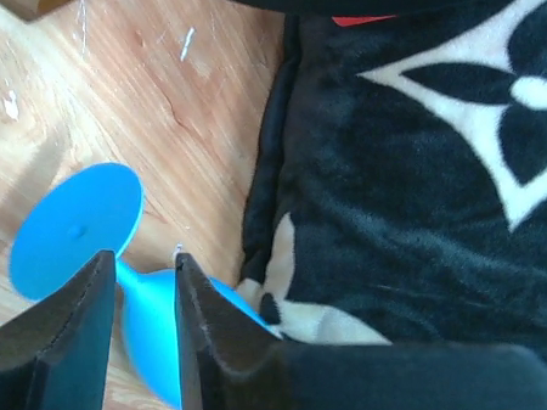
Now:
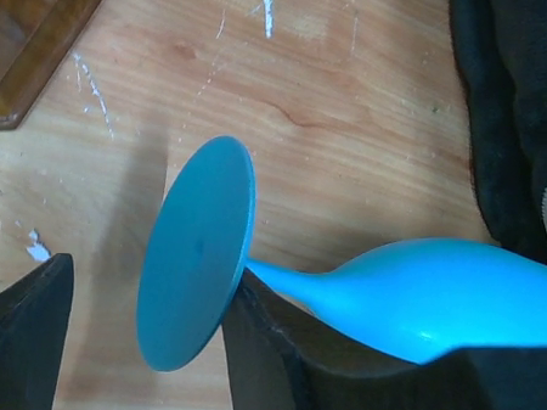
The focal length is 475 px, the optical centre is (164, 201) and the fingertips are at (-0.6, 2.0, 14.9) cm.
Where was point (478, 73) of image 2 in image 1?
[268, 148]
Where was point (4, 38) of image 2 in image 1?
out of view
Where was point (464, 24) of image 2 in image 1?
[271, 117]
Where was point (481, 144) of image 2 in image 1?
[257, 187]
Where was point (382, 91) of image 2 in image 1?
[221, 129]
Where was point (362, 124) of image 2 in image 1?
[206, 142]
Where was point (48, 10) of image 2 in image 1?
out of view
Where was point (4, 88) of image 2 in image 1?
out of view
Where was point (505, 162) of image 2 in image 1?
[265, 202]
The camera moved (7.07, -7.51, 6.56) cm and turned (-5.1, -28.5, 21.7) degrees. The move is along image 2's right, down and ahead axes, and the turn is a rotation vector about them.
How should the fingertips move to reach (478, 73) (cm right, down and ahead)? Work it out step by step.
Same point in image 1: (268, 148)
Lens distortion: small
Corrected for the turn = (268, 148) rotated by (5.1, 28.5, -21.7) degrees = (524, -15)
Disparity in y = -15 − 73 = -88 px
Pixels from centre = -15 − 201 = -216 px
Depth = (focal length × move down − pixels from centre × move ahead) / disparity = (475 × (-7.51) − (-216) × 6.56) / (-88) = (-3567.25 − (-1416.96)) / (-88) = -2150.29 / (-88) = 24.4 cm
Right of the camera ≈ 16.4 cm
Down from the camera ≈ -6.6 cm
From the fingertips = (right, down, depth) − fingertips = (16.4, -6.6, 24.4) − (-0.6, 2.0, 14.9) = (17.0, -8.6, 9.5) cm
If I closed now, would that point be between the fingertips? no
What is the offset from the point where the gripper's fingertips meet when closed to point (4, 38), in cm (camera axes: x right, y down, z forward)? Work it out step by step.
Same point in image 1: out of view, so can't triangulate
Depth ≈ 15.7 cm
Right of the camera = (x − centre x) × depth / focal length = (4 − 164) × 15.7 / 475 = -5.3 cm
Down from the camera = (y − centre y) × depth / focal length = (38 − 201) × 15.7 / 475 = -5.4 cm
From the fingertips = (right, down, depth) − fingertips = (-5.3, -5.4, 15.7) − (-0.6, 2.0, 14.9) = (-4.7, -7.4, 0.8) cm
If I closed now, would that point be between the fingertips? no
